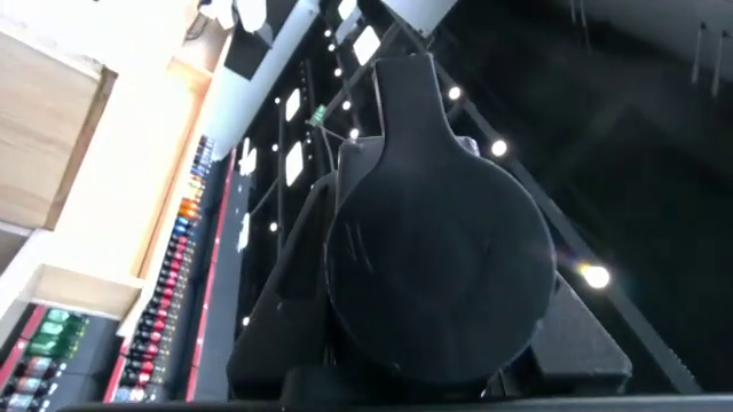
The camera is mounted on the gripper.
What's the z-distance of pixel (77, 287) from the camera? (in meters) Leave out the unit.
0.689

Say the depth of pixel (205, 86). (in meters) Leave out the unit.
1.169

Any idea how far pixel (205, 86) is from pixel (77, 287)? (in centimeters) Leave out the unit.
71.3

